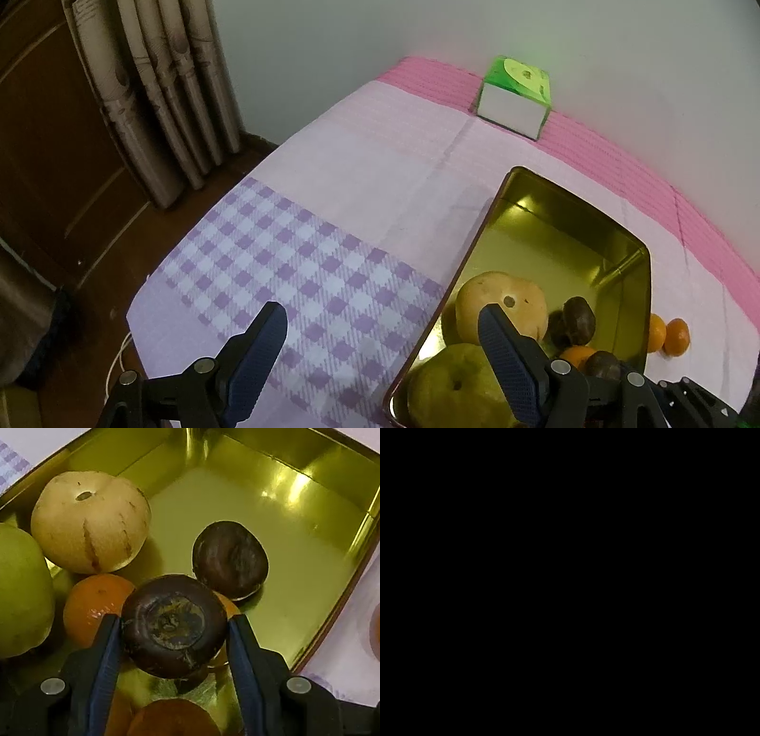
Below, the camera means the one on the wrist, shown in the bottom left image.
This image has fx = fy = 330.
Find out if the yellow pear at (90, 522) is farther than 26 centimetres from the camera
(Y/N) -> N
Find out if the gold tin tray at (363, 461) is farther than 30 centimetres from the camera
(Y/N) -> N
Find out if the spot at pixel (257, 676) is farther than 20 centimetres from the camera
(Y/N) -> N
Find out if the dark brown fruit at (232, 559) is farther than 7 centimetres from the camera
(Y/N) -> Y
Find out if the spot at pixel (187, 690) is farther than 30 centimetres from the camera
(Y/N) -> N
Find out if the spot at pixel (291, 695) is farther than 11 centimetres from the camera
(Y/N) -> N
